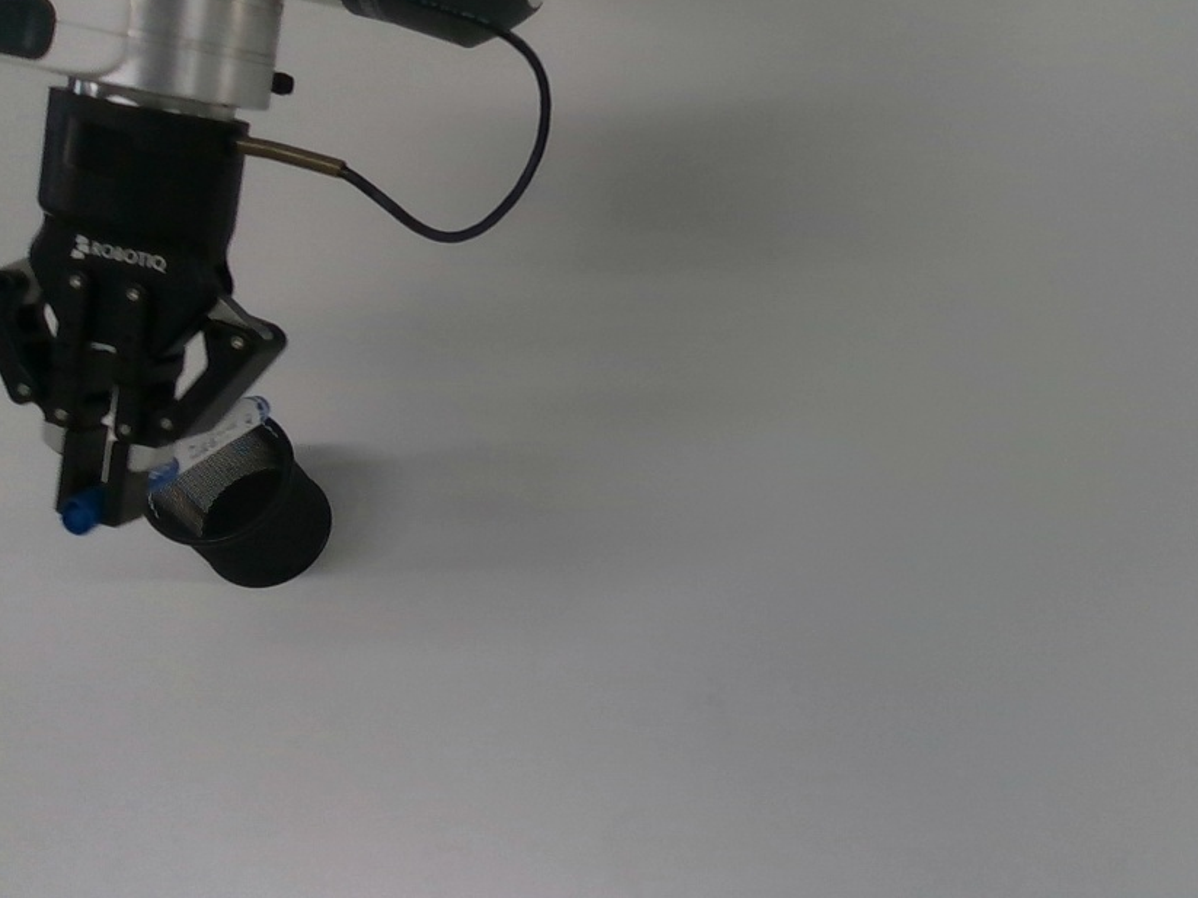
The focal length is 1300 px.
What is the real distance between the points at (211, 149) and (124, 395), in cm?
10.8
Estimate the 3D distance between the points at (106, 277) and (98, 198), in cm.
4.3
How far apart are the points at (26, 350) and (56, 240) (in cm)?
4.9
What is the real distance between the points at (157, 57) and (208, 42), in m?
0.019
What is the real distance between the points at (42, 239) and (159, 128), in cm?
8.0
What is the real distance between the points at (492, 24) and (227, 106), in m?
0.128
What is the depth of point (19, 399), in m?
0.536
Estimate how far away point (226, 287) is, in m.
0.537
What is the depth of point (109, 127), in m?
0.490
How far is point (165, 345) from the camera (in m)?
0.528
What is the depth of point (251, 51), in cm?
50.8
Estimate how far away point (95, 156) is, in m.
0.492
